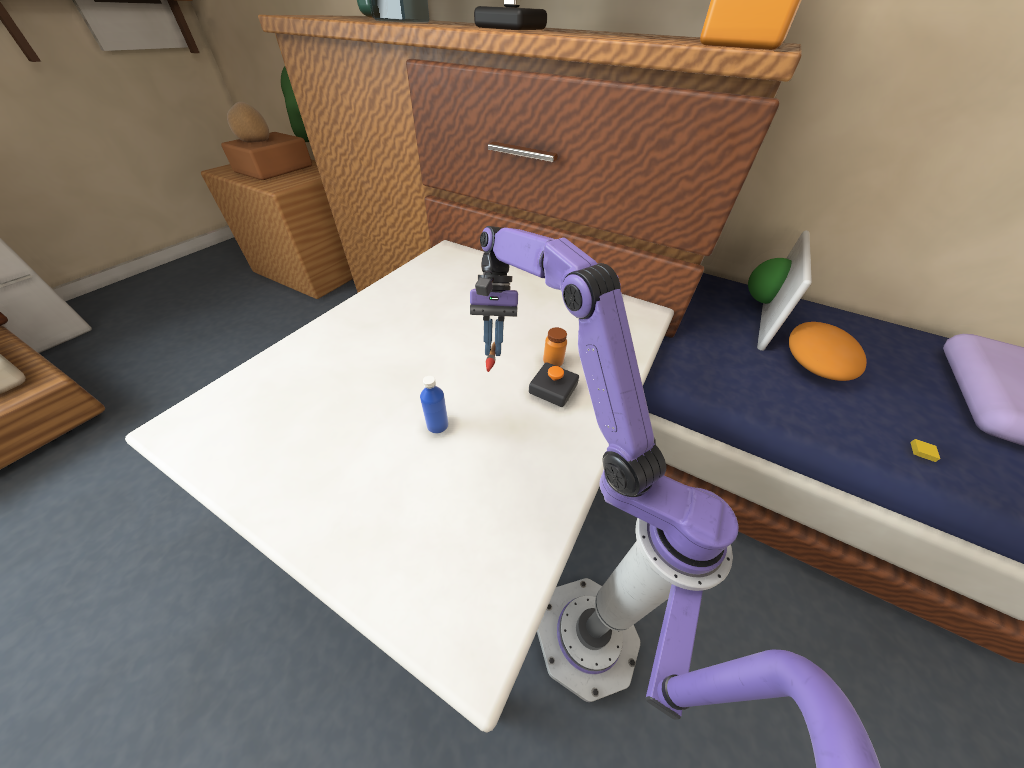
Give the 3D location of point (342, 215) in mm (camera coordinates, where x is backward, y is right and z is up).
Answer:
(-2330, -1100, 1094)

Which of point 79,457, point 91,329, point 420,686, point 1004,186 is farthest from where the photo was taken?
point 91,329

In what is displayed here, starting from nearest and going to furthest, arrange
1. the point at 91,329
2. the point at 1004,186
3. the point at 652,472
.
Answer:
1. the point at 652,472
2. the point at 1004,186
3. the point at 91,329

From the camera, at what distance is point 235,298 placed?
9.221 feet

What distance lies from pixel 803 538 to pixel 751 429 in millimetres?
530

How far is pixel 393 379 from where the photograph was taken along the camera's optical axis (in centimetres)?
122.5

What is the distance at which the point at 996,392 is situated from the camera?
4.365 feet

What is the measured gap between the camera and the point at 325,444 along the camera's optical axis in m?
1.038

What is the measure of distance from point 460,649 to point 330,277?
286.7cm

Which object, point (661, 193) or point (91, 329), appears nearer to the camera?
point (661, 193)

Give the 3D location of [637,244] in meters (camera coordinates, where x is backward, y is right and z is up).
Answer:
(-1.524, 0.533, 0.592)

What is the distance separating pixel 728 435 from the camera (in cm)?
138.3

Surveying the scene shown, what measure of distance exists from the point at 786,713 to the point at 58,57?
16.933ft

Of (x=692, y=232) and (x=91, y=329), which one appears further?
(x=91, y=329)

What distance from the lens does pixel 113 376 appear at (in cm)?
220.2

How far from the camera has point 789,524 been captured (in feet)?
4.805

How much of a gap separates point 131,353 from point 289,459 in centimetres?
233.9

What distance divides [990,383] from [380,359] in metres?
2.297

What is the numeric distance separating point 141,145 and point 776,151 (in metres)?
4.310

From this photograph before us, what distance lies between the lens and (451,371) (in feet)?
4.138

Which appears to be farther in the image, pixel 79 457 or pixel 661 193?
pixel 79 457

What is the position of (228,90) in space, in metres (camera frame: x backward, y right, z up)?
(-3.101, -2.449, 2.535)

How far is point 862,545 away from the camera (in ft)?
4.439
